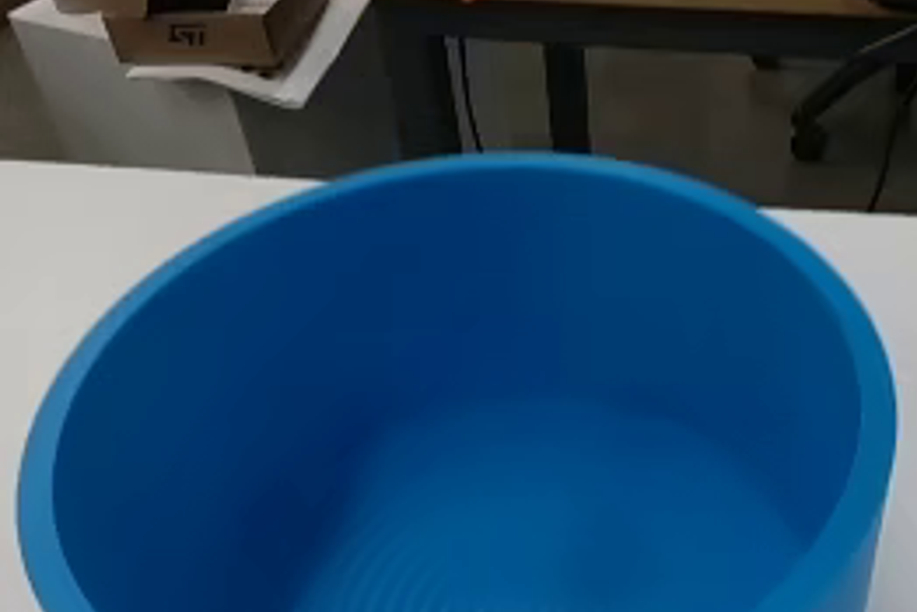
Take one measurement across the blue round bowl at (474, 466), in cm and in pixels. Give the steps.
Actual size ≈ 15.6 cm
Opposite edges: (26, 466), (887, 466)
Size in the image = 887 − 26 = 861 px
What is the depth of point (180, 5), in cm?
123.9
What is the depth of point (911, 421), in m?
0.329
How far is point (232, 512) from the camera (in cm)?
26.6
